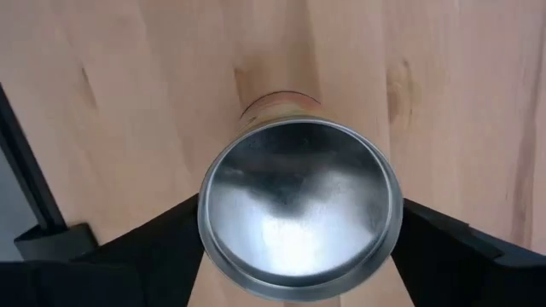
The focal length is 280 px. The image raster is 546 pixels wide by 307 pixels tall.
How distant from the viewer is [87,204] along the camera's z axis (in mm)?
185

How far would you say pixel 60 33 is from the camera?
155 mm

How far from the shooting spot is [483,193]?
0.183m

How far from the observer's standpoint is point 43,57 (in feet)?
0.520

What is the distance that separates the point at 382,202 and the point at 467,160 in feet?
0.436

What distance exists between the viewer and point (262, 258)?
8.5 cm

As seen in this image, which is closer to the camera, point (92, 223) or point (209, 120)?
point (209, 120)

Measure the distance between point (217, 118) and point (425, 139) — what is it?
0.129 m

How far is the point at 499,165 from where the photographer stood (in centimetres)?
17.8

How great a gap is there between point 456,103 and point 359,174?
0.415 feet

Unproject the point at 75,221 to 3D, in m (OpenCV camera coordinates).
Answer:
(-0.136, 0.045, 0.189)

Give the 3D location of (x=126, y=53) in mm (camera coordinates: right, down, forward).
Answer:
(-83, -59, 158)

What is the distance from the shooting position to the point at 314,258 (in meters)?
0.085

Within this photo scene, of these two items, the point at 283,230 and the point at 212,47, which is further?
the point at 212,47

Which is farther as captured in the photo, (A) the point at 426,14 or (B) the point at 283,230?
(A) the point at 426,14

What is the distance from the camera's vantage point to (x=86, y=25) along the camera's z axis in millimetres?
153

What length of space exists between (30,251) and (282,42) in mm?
219

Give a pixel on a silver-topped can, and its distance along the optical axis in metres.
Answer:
(300, 209), 0.083 metres
